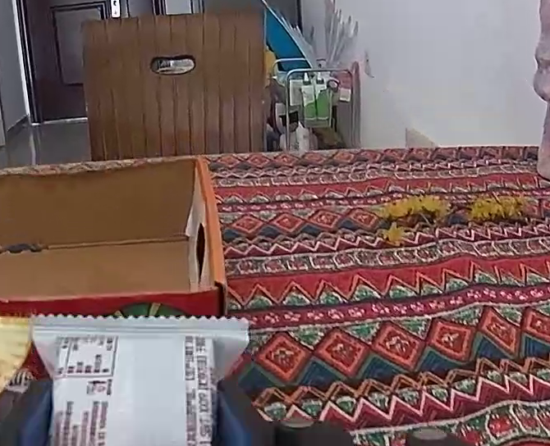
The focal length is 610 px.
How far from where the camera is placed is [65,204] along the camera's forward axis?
0.470m

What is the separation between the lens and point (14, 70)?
4121 mm

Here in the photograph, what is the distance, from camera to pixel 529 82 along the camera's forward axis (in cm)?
100.8

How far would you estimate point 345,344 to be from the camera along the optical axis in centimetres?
35.9

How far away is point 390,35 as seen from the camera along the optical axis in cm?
173.4

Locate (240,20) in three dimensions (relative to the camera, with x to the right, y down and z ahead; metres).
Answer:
(-0.058, -0.417, 1.217)

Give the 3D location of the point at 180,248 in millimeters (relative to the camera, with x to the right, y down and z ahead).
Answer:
(-75, 21, 481)

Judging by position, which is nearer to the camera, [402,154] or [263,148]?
[402,154]

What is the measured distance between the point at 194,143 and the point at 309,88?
826 millimetres

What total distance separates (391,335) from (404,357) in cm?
2.5

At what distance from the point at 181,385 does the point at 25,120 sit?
4844 mm

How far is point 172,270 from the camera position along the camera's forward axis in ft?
1.469

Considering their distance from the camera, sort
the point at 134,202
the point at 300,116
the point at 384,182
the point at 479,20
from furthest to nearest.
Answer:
the point at 300,116 > the point at 479,20 > the point at 384,182 > the point at 134,202

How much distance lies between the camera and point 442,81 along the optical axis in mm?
1404

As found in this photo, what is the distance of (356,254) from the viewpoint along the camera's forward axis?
473 mm

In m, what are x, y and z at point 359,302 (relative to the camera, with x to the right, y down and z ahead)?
(0.058, 0.052, 0.405)

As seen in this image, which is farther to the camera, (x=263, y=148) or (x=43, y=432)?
(x=263, y=148)

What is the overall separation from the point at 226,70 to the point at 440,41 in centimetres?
53.0

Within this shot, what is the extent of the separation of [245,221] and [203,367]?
0.415 m

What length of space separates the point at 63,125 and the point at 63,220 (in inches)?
170.83

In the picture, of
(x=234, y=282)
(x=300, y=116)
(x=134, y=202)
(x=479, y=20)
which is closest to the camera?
(x=234, y=282)

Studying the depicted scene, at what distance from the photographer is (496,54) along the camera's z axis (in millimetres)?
1122

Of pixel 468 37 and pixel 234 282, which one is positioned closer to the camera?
pixel 234 282
